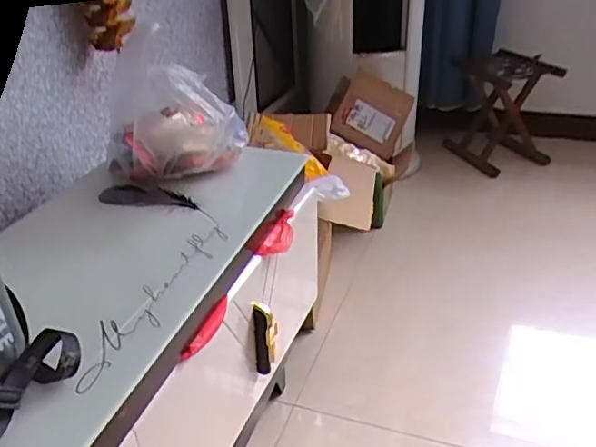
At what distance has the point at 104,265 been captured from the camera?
2.792ft

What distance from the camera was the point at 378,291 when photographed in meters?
1.402

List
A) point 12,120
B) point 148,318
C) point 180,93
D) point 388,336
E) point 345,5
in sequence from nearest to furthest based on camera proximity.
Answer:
point 148,318 < point 180,93 < point 12,120 < point 388,336 < point 345,5

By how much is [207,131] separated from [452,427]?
67.1 cm

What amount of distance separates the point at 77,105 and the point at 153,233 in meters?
0.352

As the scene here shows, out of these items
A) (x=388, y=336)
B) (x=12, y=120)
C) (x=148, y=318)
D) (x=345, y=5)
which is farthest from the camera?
(x=345, y=5)

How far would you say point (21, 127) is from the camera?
3.012 feet

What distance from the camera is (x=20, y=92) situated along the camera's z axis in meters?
0.908

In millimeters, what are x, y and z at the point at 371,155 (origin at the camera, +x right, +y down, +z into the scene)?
(190, -176, 1506)

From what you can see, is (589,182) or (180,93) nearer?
(180,93)

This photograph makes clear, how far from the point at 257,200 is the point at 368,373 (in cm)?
44.7

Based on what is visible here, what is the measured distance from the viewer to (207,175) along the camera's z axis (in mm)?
939

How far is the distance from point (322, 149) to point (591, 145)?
1.278 meters

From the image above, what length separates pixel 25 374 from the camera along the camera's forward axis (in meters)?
0.543

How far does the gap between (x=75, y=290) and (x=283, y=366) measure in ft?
1.419

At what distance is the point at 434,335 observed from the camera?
4.437 feet

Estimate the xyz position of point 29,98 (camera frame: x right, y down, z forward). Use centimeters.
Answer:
(-42.8, -19.9, 92.3)

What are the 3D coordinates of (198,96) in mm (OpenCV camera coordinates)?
(-139, -178, 812)

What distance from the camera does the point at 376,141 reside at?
1.550 metres

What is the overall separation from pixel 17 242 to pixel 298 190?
1.487 ft

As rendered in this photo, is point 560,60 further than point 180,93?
Yes

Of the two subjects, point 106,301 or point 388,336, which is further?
point 388,336

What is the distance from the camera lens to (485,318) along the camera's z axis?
1.485 metres
